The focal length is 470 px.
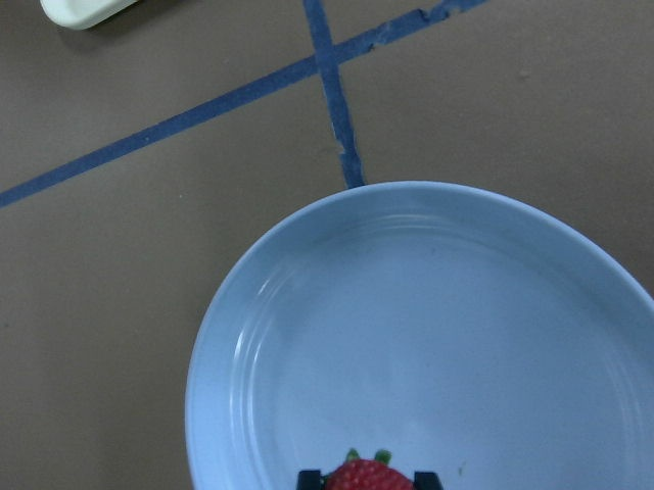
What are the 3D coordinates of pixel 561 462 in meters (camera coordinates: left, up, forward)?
(-0.089, -0.084, 0.180)

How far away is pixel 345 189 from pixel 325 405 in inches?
3.98

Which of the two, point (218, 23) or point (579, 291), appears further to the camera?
point (218, 23)

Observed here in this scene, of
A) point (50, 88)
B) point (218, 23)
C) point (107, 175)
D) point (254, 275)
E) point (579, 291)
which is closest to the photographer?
point (579, 291)

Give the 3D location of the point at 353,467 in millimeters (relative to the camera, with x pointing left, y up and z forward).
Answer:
(-8, -70, 147)

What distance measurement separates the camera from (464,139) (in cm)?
20.2

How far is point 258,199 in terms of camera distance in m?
0.240

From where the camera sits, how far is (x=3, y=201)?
1.033 feet

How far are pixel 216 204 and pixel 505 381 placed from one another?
0.163 m

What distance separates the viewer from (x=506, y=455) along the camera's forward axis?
0.188 metres

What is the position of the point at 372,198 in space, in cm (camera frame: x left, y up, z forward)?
(-1.8, 1.8, 19.3)

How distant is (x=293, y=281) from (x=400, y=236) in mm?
54

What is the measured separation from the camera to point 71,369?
28.7cm

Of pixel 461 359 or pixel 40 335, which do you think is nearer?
pixel 461 359

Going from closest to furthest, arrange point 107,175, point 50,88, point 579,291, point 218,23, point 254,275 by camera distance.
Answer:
point 579,291 → point 254,275 → point 218,23 → point 107,175 → point 50,88

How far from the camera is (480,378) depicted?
0.194 meters

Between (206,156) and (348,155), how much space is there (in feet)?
0.266

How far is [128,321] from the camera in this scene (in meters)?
0.271

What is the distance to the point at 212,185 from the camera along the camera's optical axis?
251 mm

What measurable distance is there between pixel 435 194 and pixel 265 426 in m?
0.136

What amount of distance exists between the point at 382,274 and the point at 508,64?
0.336 feet

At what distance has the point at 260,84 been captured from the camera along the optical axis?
9.54 inches

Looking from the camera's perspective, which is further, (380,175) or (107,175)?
(107,175)
